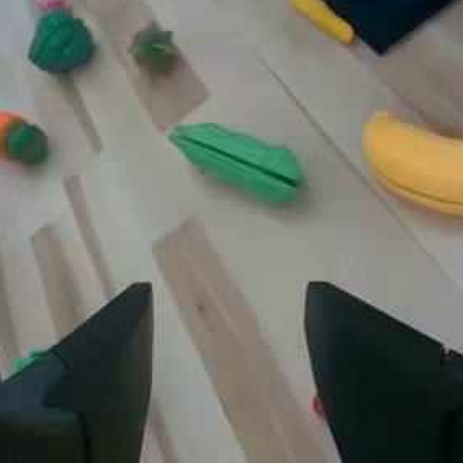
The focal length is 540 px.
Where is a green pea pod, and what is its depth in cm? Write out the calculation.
Position in the image: (252, 164)
Endpoints: (224, 181), (246, 135)
Size in the image = sqrt((246 - 224)^2 + (181 - 135)^2) = 51 px
True size ≈ 3.0 cm
Distance from the camera = focal length * true size / size in the image = 540 * 3.0 / 51 = 31.8 cm
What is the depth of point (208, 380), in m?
0.298
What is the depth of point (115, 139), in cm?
41.3
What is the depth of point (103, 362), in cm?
7.0
